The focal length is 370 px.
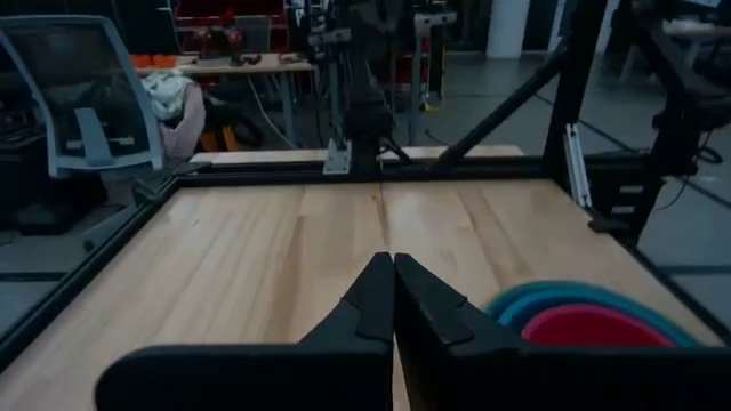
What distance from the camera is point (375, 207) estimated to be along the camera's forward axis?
63.0 cm

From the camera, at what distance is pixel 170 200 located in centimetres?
66.7

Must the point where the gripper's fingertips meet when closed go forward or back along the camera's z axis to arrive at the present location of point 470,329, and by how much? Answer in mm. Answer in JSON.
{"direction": "back", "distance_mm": 46}

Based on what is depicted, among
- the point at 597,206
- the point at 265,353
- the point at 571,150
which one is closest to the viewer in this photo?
the point at 265,353

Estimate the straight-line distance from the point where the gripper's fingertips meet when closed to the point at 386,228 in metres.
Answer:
0.463

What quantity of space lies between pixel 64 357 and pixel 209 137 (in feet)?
6.864

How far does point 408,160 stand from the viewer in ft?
2.404

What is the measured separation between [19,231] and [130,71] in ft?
4.187

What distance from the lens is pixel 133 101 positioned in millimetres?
1585

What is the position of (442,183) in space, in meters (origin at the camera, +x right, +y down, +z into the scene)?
(0.141, -0.049, 0.704)

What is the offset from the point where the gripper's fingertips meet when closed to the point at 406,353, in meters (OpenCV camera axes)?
(-0.001, 0.015, -0.022)

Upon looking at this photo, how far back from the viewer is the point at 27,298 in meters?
1.591

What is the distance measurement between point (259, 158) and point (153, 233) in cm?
31.2

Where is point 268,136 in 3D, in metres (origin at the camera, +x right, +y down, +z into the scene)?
(-0.814, -0.597, 3.027)

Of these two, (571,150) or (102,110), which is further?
(102,110)

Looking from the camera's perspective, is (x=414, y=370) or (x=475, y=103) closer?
(x=414, y=370)

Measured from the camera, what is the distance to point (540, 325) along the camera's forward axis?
0.287m

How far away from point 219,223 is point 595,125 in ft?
11.722

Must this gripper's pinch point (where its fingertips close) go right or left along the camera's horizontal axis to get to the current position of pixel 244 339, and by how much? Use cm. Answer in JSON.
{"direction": "left", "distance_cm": 14.1}

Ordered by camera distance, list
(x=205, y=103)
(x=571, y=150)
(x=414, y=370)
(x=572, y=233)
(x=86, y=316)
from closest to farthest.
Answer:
(x=414, y=370) → (x=86, y=316) → (x=572, y=233) → (x=571, y=150) → (x=205, y=103)

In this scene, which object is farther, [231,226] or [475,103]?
[475,103]

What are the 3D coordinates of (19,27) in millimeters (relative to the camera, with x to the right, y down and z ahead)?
(-1346, -700, 1420)

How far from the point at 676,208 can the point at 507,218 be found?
2268mm

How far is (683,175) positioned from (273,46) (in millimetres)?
3149

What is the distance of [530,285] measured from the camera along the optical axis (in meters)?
0.321

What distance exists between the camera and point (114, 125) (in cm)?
161.4

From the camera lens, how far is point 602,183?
70.7 cm
